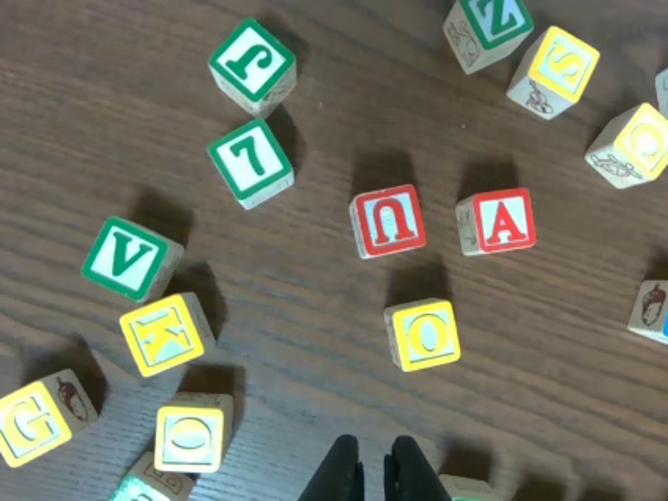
Explaining to a person looking back at the camera: is the yellow cube at (421, 325) on their left or right relative to the green cube at (246, 152)?
Left.

In an unmirrored copy of the camera image, which side of the green cube at (246, 152) would the yellow cube at (421, 325) appear on: left or right?
Right.

If a banner gradually covered the image from the top down, which of the green cube at (246, 152) or the yellow-topped end cube at (197, 415) would be hidden first?
The green cube.

